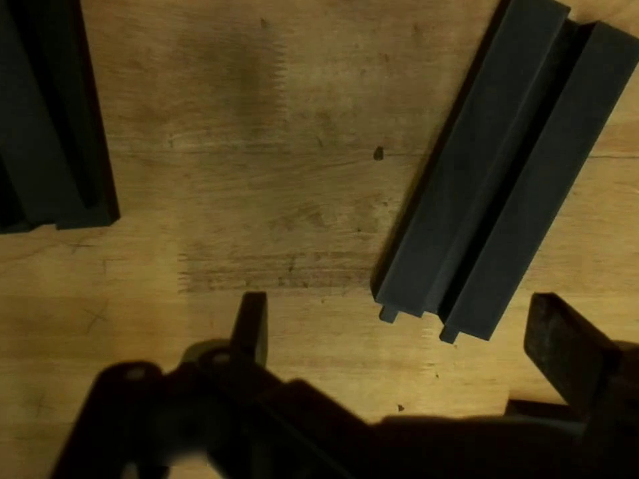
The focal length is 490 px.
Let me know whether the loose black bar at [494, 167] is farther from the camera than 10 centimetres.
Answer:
Yep.
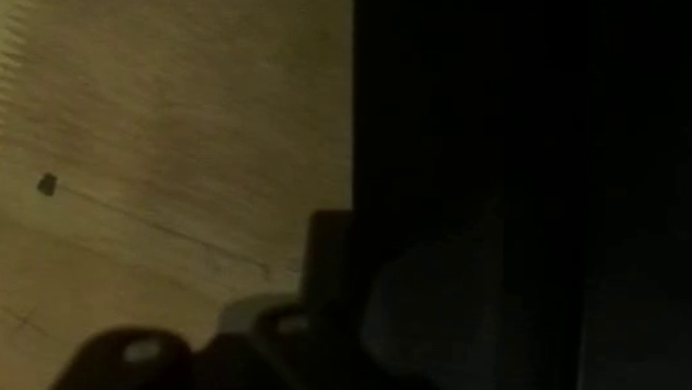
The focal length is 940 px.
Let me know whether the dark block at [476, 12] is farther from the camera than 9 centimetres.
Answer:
Yep.
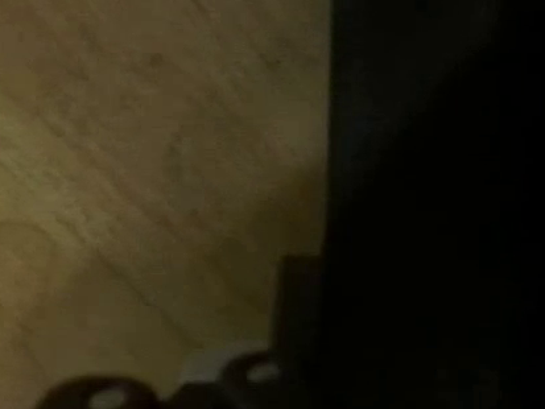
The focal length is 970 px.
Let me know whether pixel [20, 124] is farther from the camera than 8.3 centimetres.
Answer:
Yep.
